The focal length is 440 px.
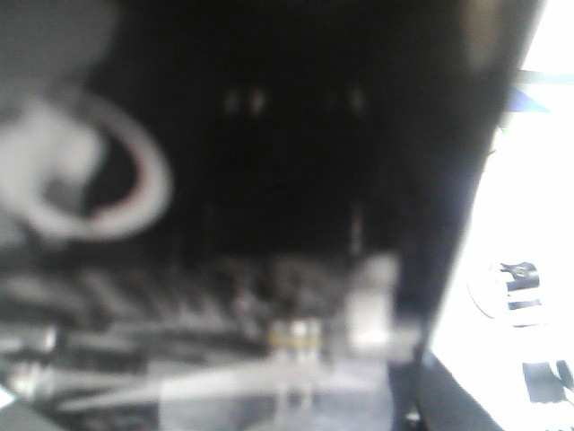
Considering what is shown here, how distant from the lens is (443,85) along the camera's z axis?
0.038 m

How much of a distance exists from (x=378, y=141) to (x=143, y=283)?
2.8cm

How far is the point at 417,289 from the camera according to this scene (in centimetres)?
4.9

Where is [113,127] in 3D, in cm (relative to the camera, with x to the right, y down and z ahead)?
(-1.4, -0.6, 3.9)

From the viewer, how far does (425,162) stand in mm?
42

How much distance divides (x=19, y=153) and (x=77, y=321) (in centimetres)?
2.0

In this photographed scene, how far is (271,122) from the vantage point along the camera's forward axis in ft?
0.131

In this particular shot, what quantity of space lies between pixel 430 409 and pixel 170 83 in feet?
0.213

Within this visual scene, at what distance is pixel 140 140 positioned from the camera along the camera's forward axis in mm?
40

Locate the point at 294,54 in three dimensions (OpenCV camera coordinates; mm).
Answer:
(1, -12, 38)

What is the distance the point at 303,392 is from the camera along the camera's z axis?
0.186 feet

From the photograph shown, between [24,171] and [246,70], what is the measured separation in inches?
0.88

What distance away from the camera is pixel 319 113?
4.0cm

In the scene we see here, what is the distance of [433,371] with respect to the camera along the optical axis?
3.08 inches

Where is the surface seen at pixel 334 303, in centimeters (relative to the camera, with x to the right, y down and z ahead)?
(0.6, 1.2, 4.8)

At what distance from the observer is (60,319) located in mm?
48

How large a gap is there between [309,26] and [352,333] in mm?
34

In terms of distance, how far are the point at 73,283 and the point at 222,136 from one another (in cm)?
2.2
